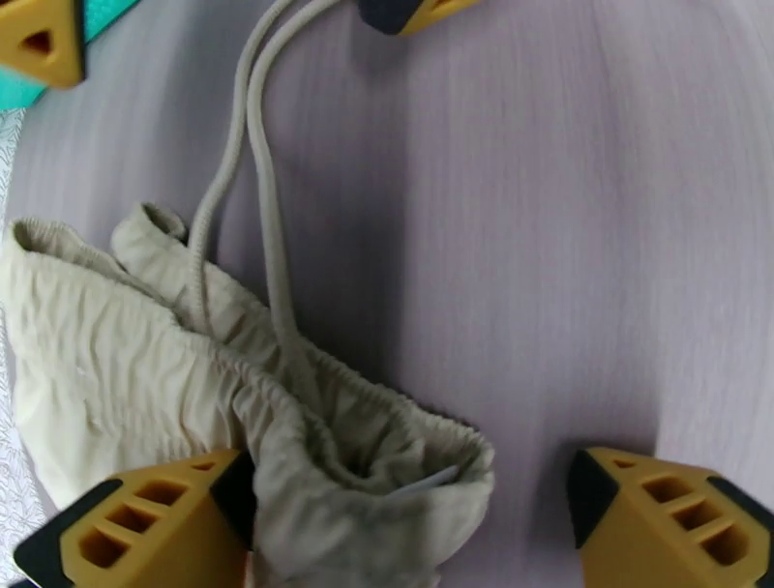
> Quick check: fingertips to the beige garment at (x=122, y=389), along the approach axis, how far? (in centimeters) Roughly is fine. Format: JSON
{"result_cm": 2}
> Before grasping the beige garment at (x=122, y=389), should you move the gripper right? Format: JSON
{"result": false}
